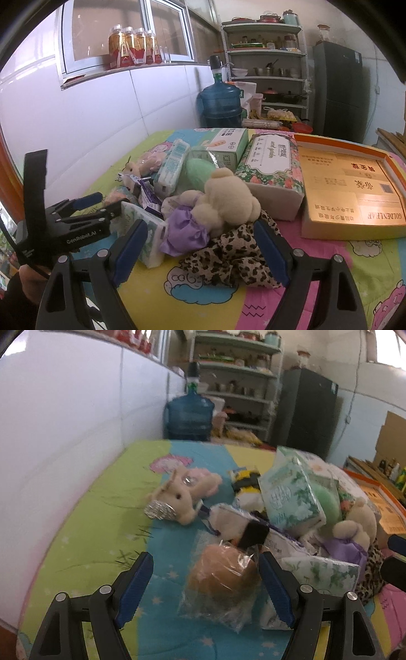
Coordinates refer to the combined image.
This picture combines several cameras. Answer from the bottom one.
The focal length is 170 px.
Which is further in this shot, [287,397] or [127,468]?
[287,397]

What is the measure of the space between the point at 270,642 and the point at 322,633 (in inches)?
2.04

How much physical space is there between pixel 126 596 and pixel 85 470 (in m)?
0.255

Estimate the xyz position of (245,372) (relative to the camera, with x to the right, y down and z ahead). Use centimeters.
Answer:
(50.1, -152.1, 166.9)

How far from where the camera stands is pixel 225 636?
0.299 ft

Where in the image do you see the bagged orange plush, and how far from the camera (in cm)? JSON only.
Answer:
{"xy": [222, 576], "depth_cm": 9.4}

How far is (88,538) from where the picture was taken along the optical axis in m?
0.154

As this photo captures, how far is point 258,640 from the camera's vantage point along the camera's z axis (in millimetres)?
87

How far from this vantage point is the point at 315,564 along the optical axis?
0.289 feet

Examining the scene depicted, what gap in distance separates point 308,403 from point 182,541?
2099mm

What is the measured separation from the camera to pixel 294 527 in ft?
0.435

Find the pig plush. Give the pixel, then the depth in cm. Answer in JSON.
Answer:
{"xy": [182, 496], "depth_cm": 17.8}

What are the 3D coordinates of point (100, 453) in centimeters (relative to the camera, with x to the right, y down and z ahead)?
(-19.9, -8.4, 28.4)

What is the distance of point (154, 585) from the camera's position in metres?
0.123

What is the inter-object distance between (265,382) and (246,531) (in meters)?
2.411

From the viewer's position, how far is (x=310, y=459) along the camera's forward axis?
207 mm

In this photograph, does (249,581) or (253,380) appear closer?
(249,581)

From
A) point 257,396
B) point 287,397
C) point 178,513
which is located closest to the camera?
point 178,513

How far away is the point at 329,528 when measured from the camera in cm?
15.1
